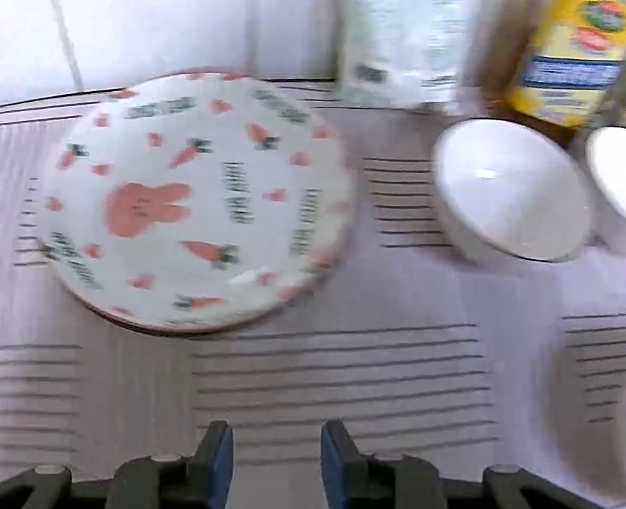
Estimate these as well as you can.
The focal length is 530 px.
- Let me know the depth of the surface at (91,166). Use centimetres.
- Depth: 35.1 centimetres.
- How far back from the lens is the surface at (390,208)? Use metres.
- Roughly 0.397 metres from the viewpoint.
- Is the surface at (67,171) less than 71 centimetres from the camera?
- yes
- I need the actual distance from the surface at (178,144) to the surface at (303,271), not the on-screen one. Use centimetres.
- 14.6 centimetres or so.
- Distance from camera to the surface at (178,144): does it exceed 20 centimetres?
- yes
